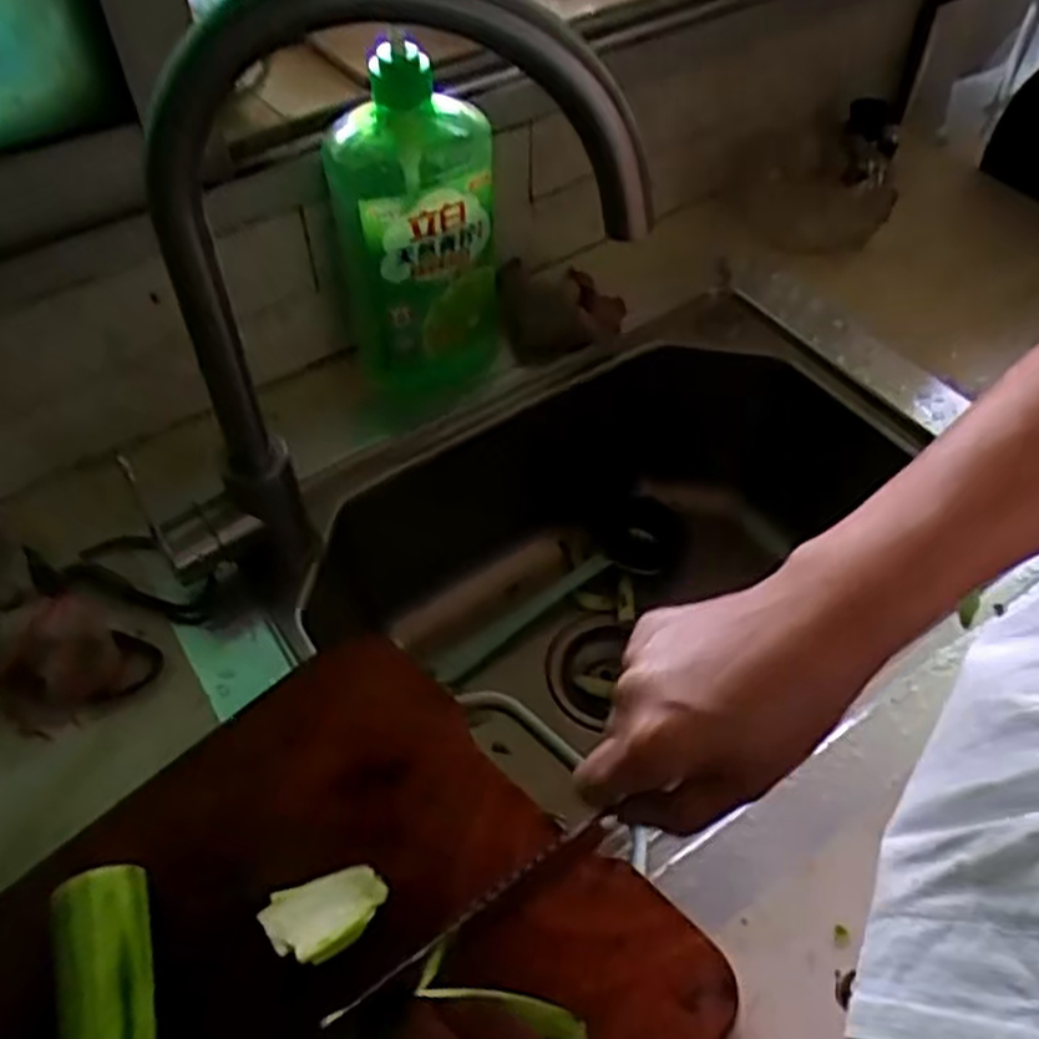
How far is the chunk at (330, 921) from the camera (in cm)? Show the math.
Endpoints: (263, 930), (388, 889)
Physical size ≈ 6.0 cm
Size in pixels = sqrt((388 - 263)^2 + (930 - 889)^2) = 132 px
Focal length ≈ 920 px
Distance from the camera = focal length * physical size / size in pixels = 920 * 6.0 / 132 = 41.8 cm
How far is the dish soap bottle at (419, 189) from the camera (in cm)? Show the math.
Endpoints: (400, 32), (408, 388)
Physical size ≈ 24.0 cm
Size in pixels = sqrt((408 - 400)^2 + (388 - 32)^2) = 356 px
Distance from the camera = focal length * physical size / size in pixels = 920 * 24.0 / 356 = 62.0 cm
